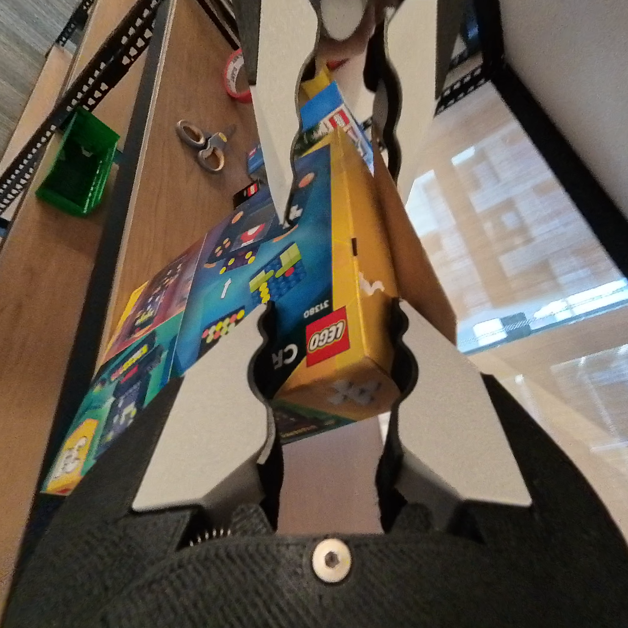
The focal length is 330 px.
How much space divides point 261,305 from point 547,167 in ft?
2.964

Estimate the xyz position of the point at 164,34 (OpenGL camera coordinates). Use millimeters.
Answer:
(-265, 502, -645)

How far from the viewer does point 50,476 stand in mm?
232

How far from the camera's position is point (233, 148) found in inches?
26.43

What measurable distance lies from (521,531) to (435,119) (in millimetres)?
1208

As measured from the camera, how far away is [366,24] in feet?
0.606

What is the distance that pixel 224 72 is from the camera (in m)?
0.744

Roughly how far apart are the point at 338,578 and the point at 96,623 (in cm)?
3.3

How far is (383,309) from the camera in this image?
13.6 centimetres

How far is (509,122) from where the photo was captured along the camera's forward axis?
2.802 feet

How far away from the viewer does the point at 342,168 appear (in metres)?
0.184

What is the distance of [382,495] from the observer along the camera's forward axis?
601 millimetres

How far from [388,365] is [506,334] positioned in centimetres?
67.3

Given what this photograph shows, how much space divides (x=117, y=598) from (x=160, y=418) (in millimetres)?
39

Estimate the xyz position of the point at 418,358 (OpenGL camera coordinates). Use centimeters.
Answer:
(3.2, -1.4, -9.6)

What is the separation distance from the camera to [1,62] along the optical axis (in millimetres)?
1705

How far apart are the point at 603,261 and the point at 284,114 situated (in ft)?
2.421

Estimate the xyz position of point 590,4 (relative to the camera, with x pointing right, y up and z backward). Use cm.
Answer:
(41.9, 46.6, -49.2)
